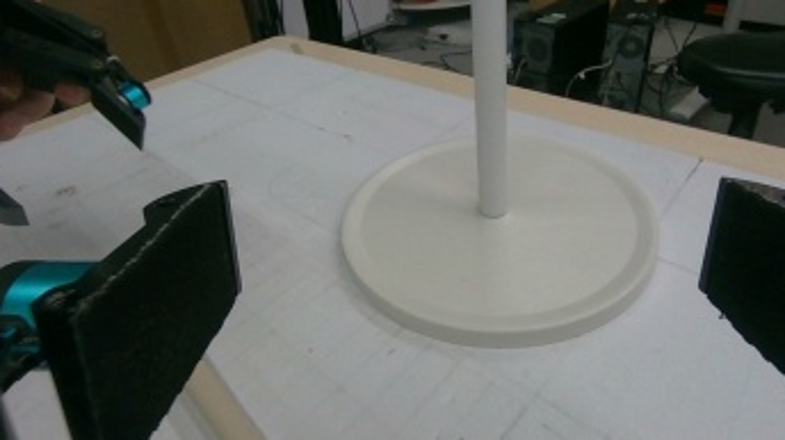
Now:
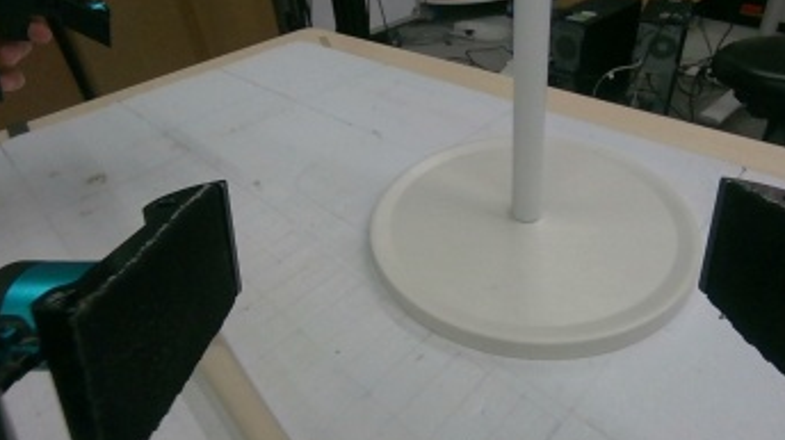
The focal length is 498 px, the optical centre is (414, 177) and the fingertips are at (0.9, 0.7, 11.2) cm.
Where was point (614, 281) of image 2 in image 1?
[577, 270]
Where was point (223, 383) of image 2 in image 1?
[197, 385]
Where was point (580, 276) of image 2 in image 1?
[545, 267]
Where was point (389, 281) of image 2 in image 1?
[360, 280]
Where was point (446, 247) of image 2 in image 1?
[415, 244]
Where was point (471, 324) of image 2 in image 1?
[440, 317]
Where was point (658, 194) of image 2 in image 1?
[620, 187]
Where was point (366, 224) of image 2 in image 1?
[337, 226]
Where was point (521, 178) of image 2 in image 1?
[486, 175]
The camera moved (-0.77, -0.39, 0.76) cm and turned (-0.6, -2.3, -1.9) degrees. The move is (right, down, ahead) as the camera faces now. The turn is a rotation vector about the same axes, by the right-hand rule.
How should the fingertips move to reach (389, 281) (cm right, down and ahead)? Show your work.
Match in image 1: (360, 280)
Lens distortion: small
With the camera's turn undone = (360, 280) rotated by (0.6, 2.3, 1.9) degrees = (377, 273)
Shift in x = 377 - 389 = -12 px
Pixels from centre = 377 - 414 = -37 px
Depth = (focal length * move right - pixels from centre * move ahead) / shift = (498 * (-0.77) - (-37) * 0.76) / (-12) = (-383.46 - (-28.12)) / (-12) = -355.34 / (-12) = 29.6 cm
Right of the camera = (x - centre x) * depth / focal length = (389 - 414) * 29.6 / 498 = -1.5 cm
Down from the camera = (y - centre y) * depth / focal length = (281 - 177) * 29.6 / 498 = 6.2 cm
Offset = (right, down, depth) - fingertips = (-1.5, 6.2, 29.6) - (0.9, 0.7, 11.2) = (-2.4, 5.5, 18.4) cm
Between the fingers? no
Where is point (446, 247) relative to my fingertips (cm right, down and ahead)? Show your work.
Match in image 1: (415, 244)
Lens distortion: small
With the camera's turn undone = (415, 244) rotated by (0.6, 2.3, 1.9) degrees = (433, 239)
Shift in x = 433 - 446 = -13 px
Pixels from centre = 433 - 414 = 19 px
Depth = (focal length * move right - pixels from centre * move ahead) / shift = (498 * (-0.77) - 19 * 0.76) / (-13) = (-383.46 - 14.44) / (-13) = -397.9 / (-13) = 30.6 cm
Right of the camera = (x - centre x) * depth / focal length = (446 - 414) * 30.6 / 498 = 2.0 cm
Down from the camera = (y - centre y) * depth / focal length = (247 - 177) * 30.6 / 498 = 4.3 cm
Offset = (right, down, depth) - fingertips = (2.0, 4.3, 30.6) - (0.9, 0.7, 11.2) = (1.1, 3.6, 19.4) cm
Between the fingers? no
